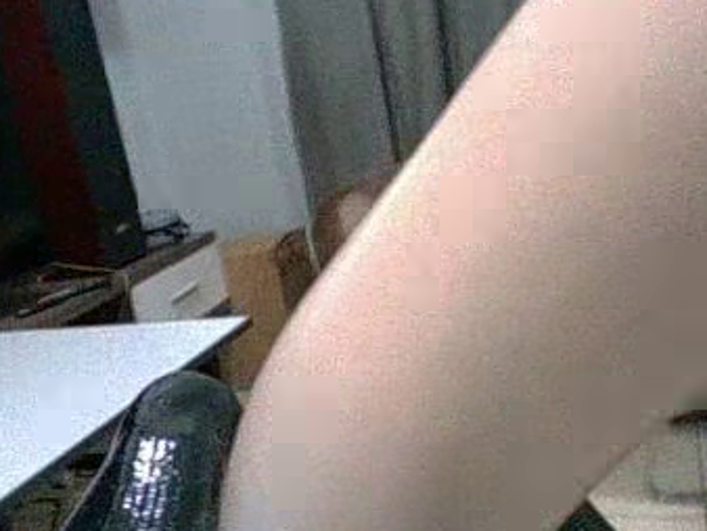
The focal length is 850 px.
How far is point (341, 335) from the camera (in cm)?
6.0
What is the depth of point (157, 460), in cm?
7.0
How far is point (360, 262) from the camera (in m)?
0.06
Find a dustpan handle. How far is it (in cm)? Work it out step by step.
Position in the image: (511, 362)
Edge pixels: (384, 194), (675, 411)
Size in pixels = sqrt((675 - 384)**2 + (411 - 194)**2) = 363 px
Actual size ~ 2.5 cm
Depth = focal length * actual size / size in pixels = 850 * 2.5 / 363 = 5.9 cm
